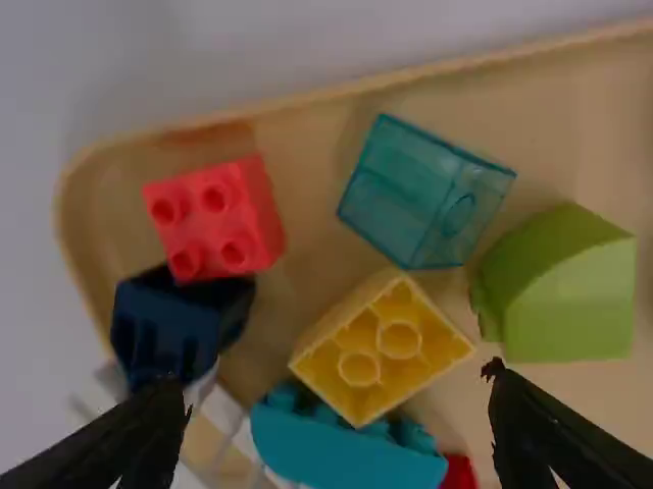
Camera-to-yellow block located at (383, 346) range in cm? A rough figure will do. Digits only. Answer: 12
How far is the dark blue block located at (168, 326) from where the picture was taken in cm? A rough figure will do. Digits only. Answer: 12
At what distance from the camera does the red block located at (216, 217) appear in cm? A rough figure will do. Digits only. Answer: 12
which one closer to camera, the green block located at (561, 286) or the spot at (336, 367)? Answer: green block located at (561, 286)
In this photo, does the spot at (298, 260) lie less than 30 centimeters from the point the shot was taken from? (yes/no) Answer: Yes
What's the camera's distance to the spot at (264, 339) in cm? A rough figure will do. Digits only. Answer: 15
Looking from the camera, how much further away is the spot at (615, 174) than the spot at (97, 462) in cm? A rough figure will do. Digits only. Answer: 6
